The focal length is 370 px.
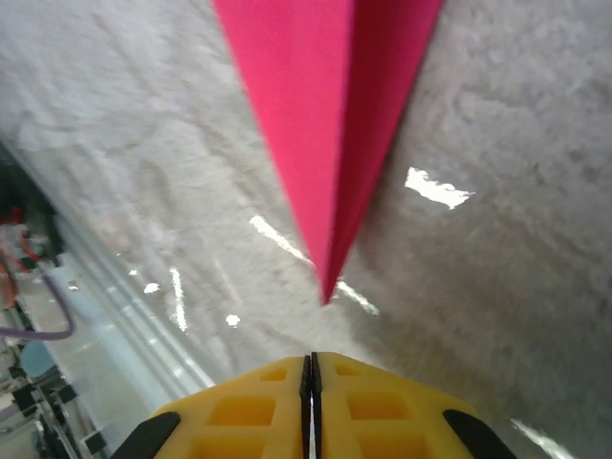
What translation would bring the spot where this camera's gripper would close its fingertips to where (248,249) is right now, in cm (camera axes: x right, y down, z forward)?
(-2.0, -2.9, 2.8)

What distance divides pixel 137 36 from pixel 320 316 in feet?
0.35

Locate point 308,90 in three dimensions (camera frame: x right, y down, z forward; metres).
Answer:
(0.000, -0.026, 0.070)

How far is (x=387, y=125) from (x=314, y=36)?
0.02 m

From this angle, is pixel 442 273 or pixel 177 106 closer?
pixel 442 273

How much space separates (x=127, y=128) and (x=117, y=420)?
45.7 centimetres

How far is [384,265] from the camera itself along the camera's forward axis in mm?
84

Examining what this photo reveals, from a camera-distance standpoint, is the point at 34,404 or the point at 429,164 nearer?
the point at 429,164

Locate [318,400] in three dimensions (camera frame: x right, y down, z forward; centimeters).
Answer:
(0.2, 3.2, 6.9)

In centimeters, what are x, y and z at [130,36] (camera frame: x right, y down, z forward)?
(-6.0, -6.5, 12.5)

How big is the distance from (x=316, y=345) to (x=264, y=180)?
0.05 metres

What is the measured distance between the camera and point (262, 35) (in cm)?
7.6

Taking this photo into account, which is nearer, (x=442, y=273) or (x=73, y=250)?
(x=442, y=273)

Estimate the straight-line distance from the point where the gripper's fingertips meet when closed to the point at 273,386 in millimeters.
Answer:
22

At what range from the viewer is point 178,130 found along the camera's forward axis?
0.12 m

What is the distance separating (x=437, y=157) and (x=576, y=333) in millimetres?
37

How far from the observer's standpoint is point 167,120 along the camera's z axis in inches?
5.02

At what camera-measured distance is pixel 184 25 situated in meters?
0.10

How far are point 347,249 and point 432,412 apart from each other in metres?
0.03

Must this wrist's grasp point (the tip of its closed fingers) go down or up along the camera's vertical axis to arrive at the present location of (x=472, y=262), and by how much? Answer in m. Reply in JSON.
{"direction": "up", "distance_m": 0.029}

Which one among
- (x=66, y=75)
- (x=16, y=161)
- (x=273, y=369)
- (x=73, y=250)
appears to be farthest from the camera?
(x=16, y=161)

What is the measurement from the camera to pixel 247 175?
10.8 cm

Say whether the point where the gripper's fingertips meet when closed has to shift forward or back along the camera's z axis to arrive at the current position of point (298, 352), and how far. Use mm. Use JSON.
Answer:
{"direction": "forward", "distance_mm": 28}

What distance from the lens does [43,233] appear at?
314 millimetres

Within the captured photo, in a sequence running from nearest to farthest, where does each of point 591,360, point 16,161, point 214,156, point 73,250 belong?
point 591,360, point 214,156, point 73,250, point 16,161

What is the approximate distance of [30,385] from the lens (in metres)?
2.93

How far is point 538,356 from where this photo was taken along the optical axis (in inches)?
2.64
